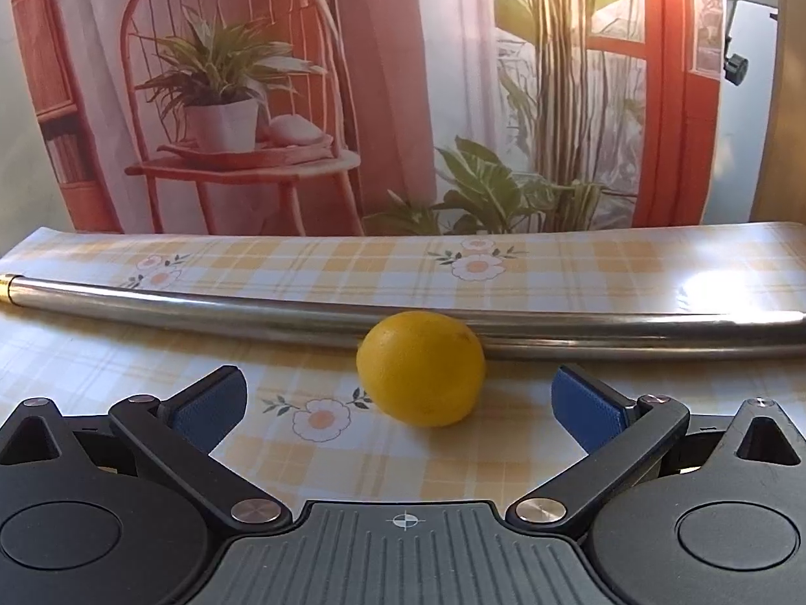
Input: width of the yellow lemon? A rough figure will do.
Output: It's about 6 cm across.
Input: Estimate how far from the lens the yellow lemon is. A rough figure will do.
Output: 21 cm or so.
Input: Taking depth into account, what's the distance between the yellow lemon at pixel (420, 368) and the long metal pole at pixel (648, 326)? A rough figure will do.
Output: I get 13 cm.
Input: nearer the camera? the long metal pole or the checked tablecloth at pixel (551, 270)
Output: That would be the long metal pole.
